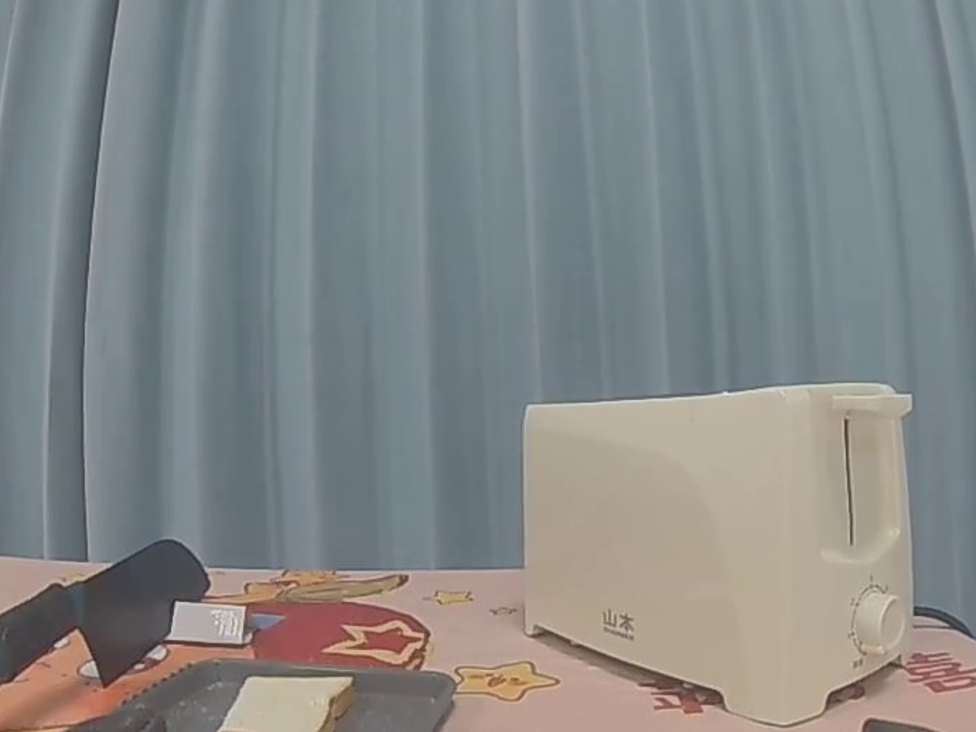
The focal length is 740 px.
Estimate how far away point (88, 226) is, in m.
1.27
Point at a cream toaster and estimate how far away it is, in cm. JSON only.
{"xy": [730, 544], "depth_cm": 34.3}
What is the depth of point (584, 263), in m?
1.23
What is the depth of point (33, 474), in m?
1.25
